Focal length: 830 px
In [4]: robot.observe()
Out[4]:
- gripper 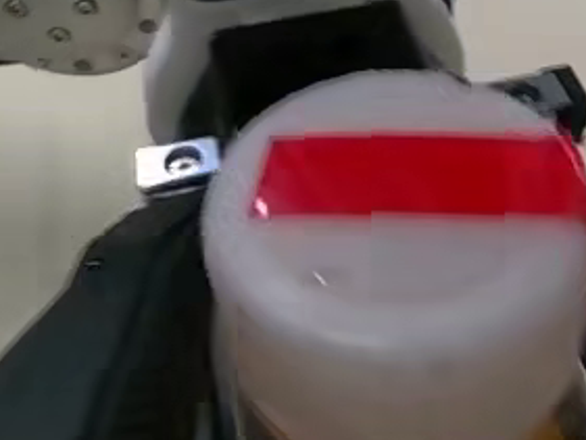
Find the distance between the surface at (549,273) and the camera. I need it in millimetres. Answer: 73 mm
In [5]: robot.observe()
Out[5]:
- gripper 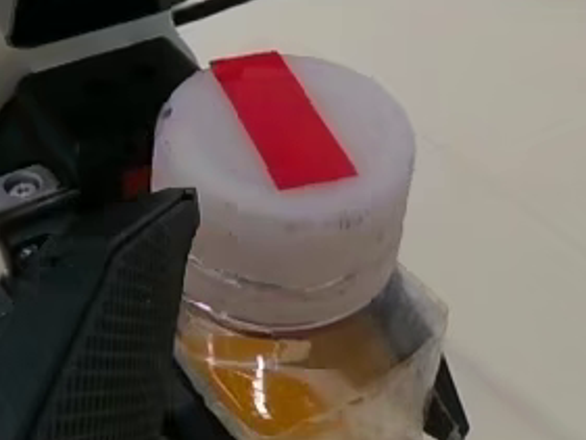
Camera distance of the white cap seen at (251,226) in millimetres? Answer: 113 mm
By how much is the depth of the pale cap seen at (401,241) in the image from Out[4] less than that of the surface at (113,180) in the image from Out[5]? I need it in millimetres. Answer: 81 mm
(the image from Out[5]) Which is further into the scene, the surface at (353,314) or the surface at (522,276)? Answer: the surface at (522,276)
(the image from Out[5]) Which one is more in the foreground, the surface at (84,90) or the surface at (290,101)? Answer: the surface at (290,101)
